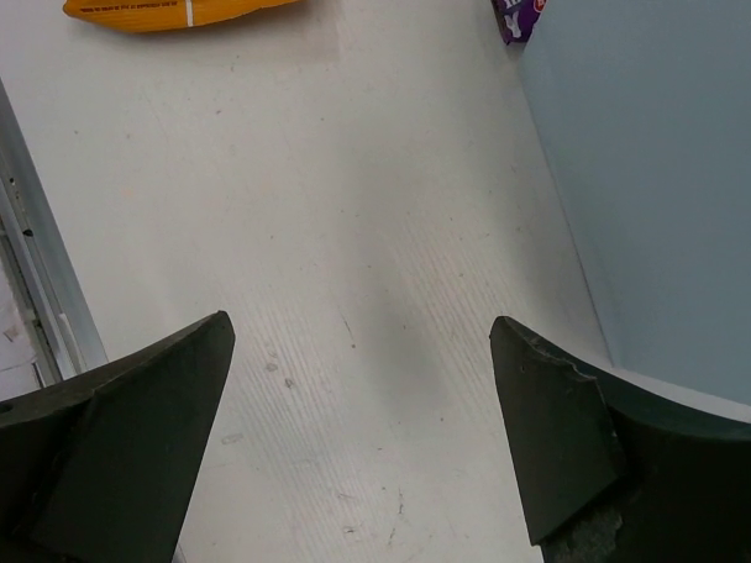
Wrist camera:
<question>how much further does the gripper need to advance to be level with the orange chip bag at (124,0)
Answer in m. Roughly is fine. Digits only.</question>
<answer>0.25</answer>
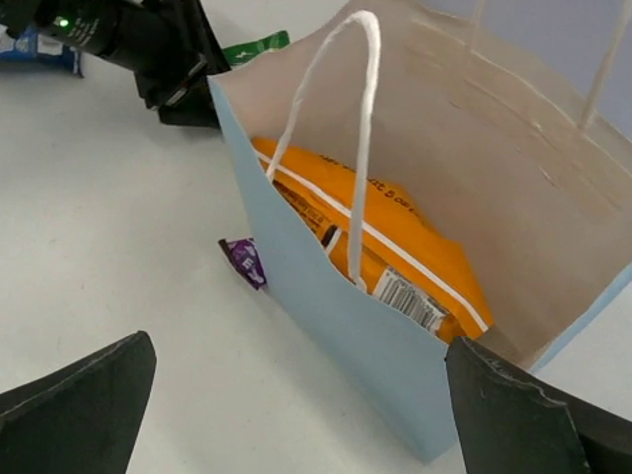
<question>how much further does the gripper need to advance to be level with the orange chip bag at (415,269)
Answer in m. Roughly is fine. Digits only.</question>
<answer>0.10</answer>
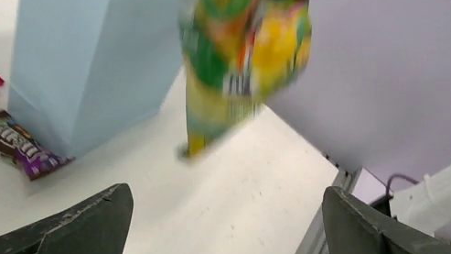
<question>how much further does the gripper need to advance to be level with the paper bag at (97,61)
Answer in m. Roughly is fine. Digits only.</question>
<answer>0.22</answer>
